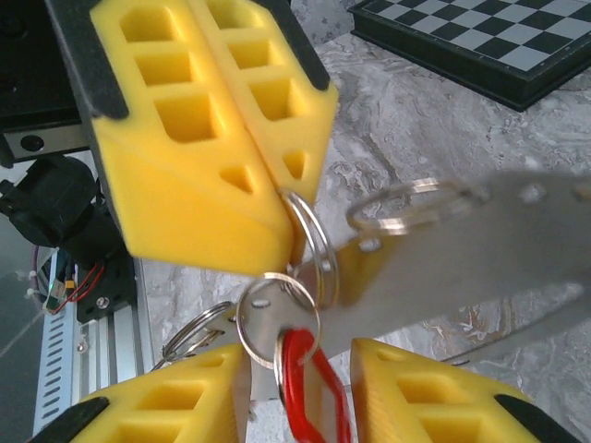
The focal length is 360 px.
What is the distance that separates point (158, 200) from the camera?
0.216ft

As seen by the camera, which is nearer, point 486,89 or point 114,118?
point 114,118

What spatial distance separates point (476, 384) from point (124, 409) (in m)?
0.064

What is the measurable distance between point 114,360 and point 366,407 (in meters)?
0.379

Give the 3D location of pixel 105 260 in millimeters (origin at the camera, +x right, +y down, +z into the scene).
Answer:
(-236, 48, 442)

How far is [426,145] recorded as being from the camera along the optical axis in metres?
0.447

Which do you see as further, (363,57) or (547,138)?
(363,57)

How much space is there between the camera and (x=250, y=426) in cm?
30.3

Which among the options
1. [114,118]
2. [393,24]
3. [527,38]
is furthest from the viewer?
[393,24]

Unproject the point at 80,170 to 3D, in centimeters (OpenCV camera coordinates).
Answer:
(-23.5, -5.6, 38.9)

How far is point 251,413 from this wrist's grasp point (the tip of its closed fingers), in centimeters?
25.6

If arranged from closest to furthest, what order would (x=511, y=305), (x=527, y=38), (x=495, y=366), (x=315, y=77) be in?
1. (x=315, y=77)
2. (x=495, y=366)
3. (x=511, y=305)
4. (x=527, y=38)

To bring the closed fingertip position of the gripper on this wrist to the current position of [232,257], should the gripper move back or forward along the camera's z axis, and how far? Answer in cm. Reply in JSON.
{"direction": "back", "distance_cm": 2.4}

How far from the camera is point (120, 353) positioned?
378mm

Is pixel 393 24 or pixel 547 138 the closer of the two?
pixel 547 138

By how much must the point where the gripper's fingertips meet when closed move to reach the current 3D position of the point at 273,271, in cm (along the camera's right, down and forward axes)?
(-0.5, -2.6, -2.3)

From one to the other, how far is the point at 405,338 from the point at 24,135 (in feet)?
0.988

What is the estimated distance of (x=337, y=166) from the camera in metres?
0.463

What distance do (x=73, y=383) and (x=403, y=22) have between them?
653 millimetres

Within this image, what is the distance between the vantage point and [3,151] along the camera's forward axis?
113mm

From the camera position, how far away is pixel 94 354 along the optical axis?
384mm

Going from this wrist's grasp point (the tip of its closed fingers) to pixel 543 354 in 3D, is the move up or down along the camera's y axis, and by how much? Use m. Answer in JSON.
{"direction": "down", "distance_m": 0.069}

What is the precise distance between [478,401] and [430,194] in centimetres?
36.6

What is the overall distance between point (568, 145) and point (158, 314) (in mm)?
489

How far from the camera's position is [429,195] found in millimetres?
401

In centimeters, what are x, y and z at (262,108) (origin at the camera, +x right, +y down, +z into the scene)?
(-0.8, -2.5, 8.0)

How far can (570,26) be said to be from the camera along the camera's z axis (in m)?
0.453
